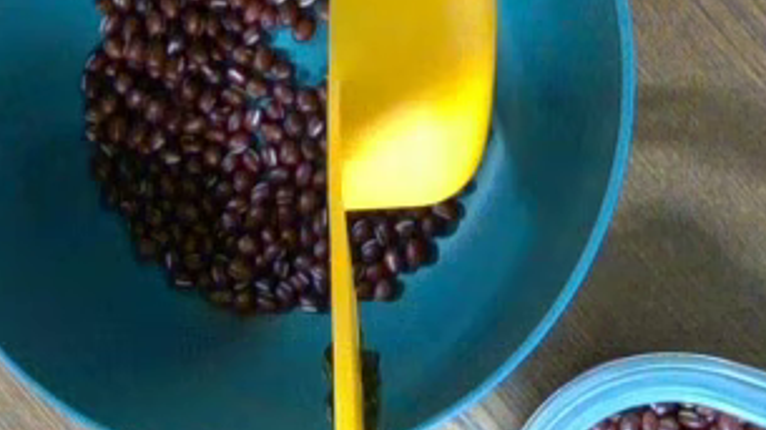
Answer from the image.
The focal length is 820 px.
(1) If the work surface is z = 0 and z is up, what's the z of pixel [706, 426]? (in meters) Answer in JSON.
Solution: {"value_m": 0.045}
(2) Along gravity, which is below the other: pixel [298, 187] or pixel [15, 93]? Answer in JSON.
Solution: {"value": "pixel [298, 187]"}
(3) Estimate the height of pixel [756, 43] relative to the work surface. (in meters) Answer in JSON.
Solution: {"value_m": 0.000}
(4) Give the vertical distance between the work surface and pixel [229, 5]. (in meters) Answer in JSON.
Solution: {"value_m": 0.042}
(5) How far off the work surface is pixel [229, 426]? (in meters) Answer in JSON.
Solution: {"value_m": 0.091}
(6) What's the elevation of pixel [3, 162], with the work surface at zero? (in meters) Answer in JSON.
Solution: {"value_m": 0.075}
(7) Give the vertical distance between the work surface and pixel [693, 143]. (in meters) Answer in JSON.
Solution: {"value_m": 0.000}
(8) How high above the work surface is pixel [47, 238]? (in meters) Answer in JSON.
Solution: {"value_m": 0.071}
